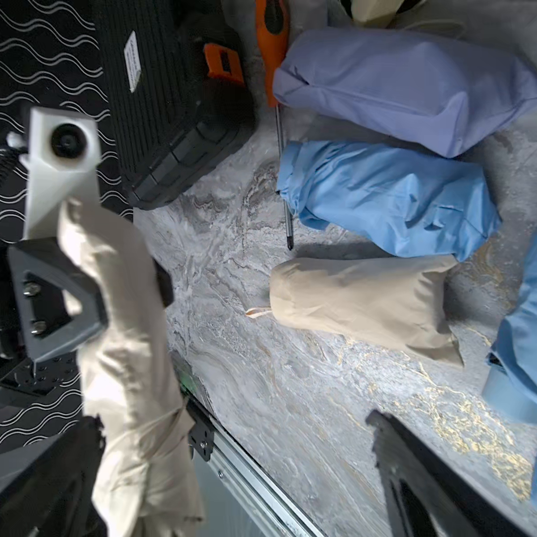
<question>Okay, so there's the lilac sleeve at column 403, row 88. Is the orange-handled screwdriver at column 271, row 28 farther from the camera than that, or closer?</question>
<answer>Farther</answer>
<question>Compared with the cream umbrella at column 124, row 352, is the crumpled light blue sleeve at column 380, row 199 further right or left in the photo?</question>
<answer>Right</answer>
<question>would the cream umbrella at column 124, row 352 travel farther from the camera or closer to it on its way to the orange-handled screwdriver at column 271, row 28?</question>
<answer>Farther</answer>
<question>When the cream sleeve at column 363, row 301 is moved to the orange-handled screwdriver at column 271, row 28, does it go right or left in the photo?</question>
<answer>Left</answer>
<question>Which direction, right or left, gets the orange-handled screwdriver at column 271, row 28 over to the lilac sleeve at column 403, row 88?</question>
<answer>Right</answer>
